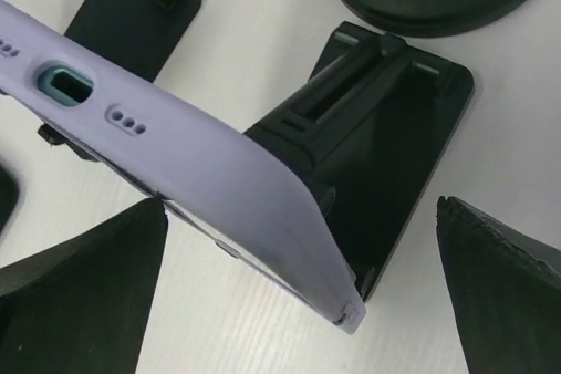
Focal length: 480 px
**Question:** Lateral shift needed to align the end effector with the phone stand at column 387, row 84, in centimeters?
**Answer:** 3.2 right

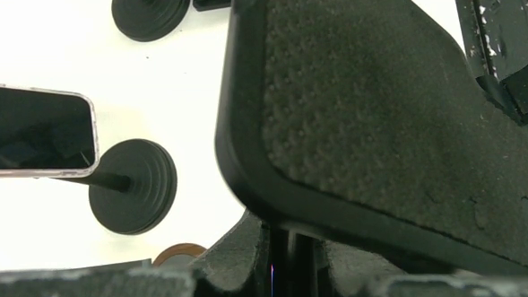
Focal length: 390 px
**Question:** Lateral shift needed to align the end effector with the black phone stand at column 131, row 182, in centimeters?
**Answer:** 18.9 left

